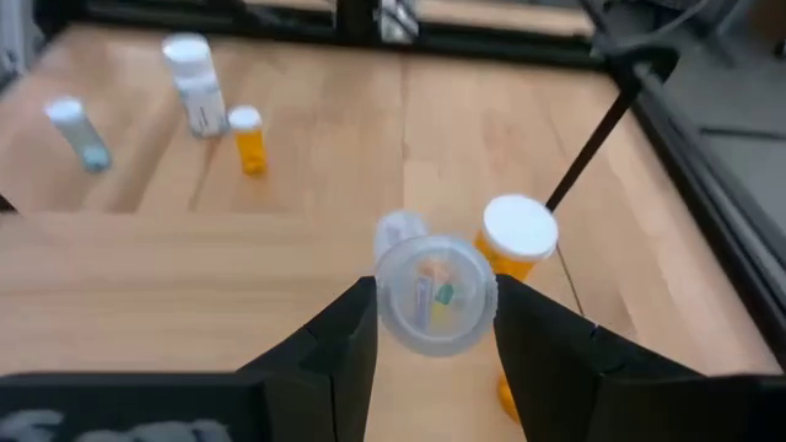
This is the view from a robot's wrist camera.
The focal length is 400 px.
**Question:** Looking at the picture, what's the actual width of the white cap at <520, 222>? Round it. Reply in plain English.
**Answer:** A grasp on the white cap at <520, 222> requires a jaw opening of about 4 cm.

